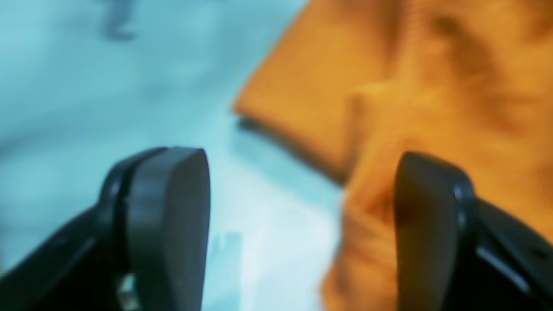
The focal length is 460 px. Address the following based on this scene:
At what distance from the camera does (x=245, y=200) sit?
0.184 metres

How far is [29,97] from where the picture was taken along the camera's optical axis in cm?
21.2

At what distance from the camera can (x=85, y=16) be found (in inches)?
8.75

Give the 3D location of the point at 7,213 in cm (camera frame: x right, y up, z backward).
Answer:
(-11.1, -2.4, -19.4)

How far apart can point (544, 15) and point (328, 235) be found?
107 millimetres

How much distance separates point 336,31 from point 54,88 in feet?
0.412

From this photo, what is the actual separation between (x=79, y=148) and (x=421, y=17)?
147 mm

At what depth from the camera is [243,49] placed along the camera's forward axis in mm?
207

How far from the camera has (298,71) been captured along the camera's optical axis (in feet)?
0.598

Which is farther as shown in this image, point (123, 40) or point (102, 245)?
point (123, 40)

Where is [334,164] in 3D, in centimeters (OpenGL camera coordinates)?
(2.2, -0.4, -17.4)

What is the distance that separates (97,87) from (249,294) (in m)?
0.113

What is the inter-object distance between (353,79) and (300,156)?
3.6 cm

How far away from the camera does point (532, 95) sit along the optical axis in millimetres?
142

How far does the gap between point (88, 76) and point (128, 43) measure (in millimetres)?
23

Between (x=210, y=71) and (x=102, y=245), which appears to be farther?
(x=210, y=71)

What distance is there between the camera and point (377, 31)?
181mm

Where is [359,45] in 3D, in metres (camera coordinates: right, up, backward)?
(0.032, 0.042, -0.181)

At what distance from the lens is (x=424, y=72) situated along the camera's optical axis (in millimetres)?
160

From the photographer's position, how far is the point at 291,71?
183mm
